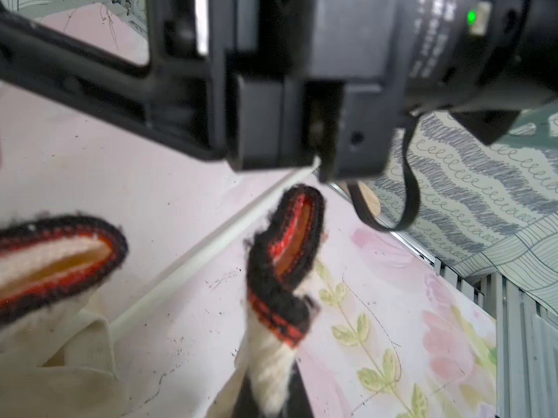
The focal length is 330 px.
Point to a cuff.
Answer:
(9, 259)

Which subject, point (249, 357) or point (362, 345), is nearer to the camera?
point (249, 357)

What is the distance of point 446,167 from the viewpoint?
1.508 feet

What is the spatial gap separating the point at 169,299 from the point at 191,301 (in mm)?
20

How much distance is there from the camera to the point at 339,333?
355mm

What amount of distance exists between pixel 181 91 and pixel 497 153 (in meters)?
0.46

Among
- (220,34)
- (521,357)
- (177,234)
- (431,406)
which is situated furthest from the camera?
(521,357)

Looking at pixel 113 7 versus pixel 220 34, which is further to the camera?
pixel 113 7

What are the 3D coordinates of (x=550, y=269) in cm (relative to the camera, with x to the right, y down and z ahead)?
(37.8, 7.8, 47.9)

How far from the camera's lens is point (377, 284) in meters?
0.41

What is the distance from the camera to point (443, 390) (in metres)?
0.37

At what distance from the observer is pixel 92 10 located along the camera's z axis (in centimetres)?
44.7

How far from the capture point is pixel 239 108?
6.4 cm

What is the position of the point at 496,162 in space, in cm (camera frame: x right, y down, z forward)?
(27.5, -5.6, 42.6)

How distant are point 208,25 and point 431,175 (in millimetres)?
477

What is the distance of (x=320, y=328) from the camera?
0.35 metres

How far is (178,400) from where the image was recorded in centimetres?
26.5

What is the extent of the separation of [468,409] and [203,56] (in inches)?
17.46
